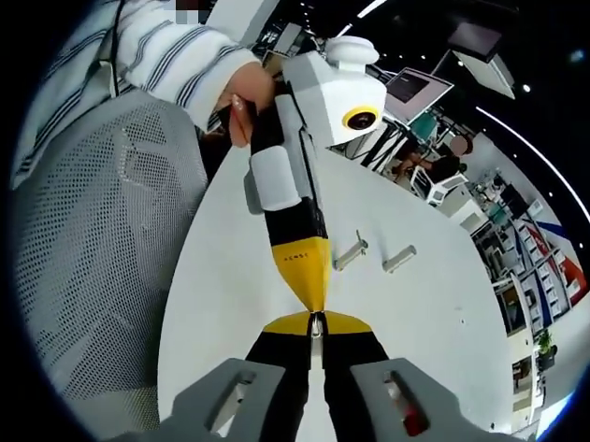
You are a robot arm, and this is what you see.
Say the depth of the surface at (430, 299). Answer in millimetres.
Looks like 317 mm.
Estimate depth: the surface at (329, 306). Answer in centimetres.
Approximately 23.3 cm.
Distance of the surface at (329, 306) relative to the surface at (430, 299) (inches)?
The distance is about 10.1 in.
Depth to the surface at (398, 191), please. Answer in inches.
About 23.1 in from the camera.
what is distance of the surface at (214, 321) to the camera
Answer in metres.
Approximately 0.170 m.
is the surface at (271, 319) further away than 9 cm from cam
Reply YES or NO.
YES
